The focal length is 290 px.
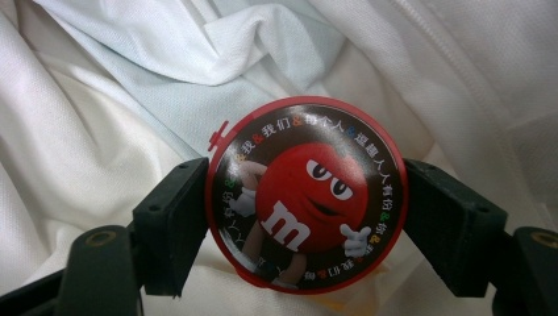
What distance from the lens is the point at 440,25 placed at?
3.70 inches

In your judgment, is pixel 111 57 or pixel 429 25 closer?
pixel 429 25

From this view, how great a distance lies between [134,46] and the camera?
135 millimetres

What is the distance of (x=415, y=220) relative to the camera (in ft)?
0.269

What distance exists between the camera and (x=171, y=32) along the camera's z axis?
0.144 metres

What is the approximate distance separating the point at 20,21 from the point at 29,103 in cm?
4.8

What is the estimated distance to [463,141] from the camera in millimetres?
101

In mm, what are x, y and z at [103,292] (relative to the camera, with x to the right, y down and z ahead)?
(-28, 21, 45)

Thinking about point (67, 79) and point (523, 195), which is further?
point (67, 79)

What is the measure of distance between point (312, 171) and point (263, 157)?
13 millimetres

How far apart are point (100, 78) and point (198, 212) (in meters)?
0.110

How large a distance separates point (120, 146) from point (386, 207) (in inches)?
5.58

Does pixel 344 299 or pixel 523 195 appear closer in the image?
pixel 523 195

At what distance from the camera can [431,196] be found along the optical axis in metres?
0.075

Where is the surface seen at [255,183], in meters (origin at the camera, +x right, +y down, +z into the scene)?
(-0.006, 0.007, 0.076)

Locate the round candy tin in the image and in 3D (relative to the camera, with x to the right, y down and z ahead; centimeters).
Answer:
(305,196), at (0.7, 1.0, 7.6)

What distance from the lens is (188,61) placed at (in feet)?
0.472

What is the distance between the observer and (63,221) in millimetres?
150
